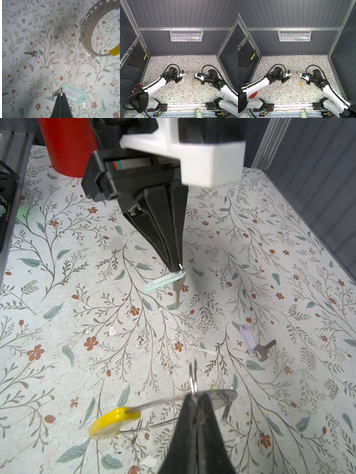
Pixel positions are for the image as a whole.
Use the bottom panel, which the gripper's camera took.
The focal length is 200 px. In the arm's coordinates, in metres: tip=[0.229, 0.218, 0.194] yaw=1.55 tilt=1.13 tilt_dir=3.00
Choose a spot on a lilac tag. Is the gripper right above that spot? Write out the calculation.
Lilac tag: at (253, 342)
Where the gripper would land: (155, 434)
Error right in the image ≈ 0.146 m
Error up in the image ≈ 0.120 m
Image right, in the arm's axes = (cos(yaw), sin(yaw)) = (cos(1.55), sin(1.55)) = (0.021, 1.000)
Image up, in the arm's axes = (-sin(yaw), cos(yaw)) = (-1.000, 0.021)
Move = error right · image right + error up · image up = 0.146 · (0.021, 1.000) + 0.120 · (-1.000, 0.021) = (-0.117, 0.149) m
New position = tip + move = (0.229, 0.218) + (-0.117, 0.149) = (0.112, 0.367) m
Length of the move = √((-0.117)² + 0.149²) = 0.189 m
Lined up (within 0.02 m)? 0.189 ≥ 0.02, so no
